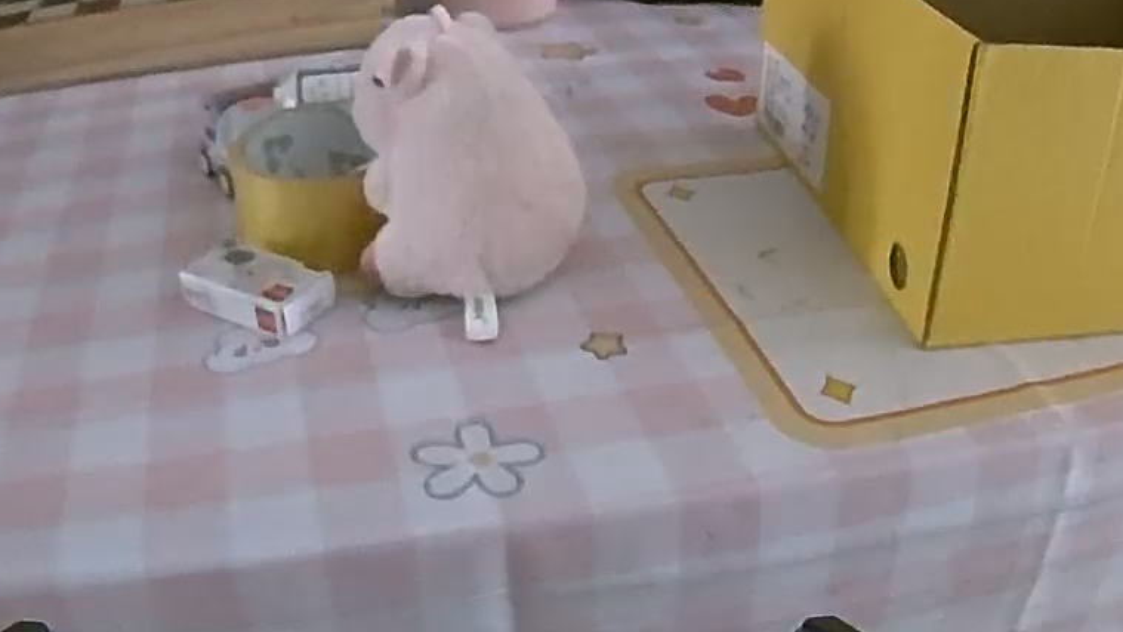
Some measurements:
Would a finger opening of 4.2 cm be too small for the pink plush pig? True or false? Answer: true
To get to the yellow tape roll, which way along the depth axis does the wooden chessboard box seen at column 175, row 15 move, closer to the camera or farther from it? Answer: closer
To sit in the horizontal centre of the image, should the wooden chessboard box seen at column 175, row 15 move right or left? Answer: right
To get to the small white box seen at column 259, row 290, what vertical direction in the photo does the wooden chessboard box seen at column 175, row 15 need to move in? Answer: down
